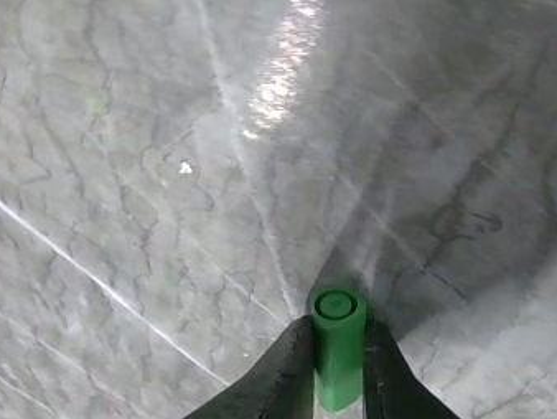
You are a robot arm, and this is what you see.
Question: is the camera less than 80 mm away from the point at (422,40)
A. Yes B. No
Answer: B

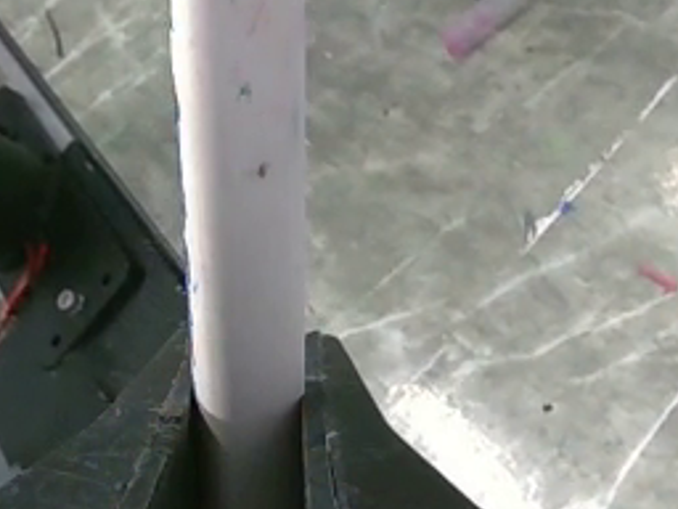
Question: is the camera less than 200 mm away from the point at (41,417)
A. No B. Yes
Answer: A

